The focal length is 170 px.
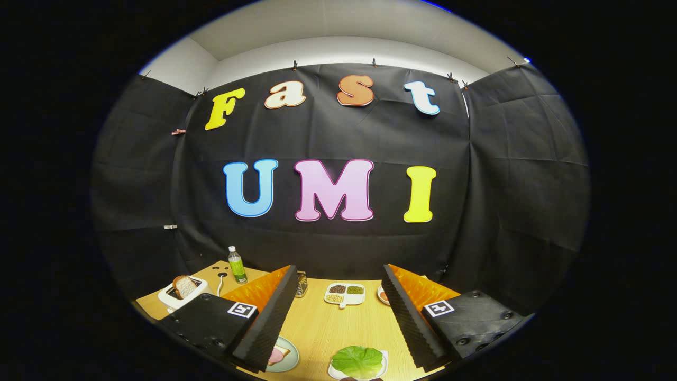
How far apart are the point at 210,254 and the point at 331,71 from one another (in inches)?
59.44

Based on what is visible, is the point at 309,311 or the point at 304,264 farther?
the point at 304,264

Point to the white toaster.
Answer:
[182, 298]

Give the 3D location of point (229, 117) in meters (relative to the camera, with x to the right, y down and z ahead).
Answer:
(-0.696, -0.565, 0.786)

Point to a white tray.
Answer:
(385, 364)

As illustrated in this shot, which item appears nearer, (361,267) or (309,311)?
(309,311)

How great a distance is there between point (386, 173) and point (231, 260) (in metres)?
0.842

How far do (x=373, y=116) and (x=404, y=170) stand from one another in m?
0.347

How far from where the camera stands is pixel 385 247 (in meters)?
0.796

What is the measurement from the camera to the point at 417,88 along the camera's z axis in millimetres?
757

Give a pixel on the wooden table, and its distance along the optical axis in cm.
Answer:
[322, 323], 42.3 cm

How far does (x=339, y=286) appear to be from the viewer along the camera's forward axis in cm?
65.5

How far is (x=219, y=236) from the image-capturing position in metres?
0.817

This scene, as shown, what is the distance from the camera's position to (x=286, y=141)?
2.585 feet

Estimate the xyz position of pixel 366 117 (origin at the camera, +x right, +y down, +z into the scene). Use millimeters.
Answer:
(115, -455, 775)

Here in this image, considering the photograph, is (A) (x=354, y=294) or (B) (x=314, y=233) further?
(B) (x=314, y=233)

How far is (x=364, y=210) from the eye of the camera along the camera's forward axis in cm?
79.1

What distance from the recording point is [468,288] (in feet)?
2.078

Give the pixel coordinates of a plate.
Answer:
(290, 360)

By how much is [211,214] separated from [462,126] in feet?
5.274

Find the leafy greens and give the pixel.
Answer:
[357, 361]

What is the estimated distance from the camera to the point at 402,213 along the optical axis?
2.592 ft

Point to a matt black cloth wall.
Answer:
(519, 184)
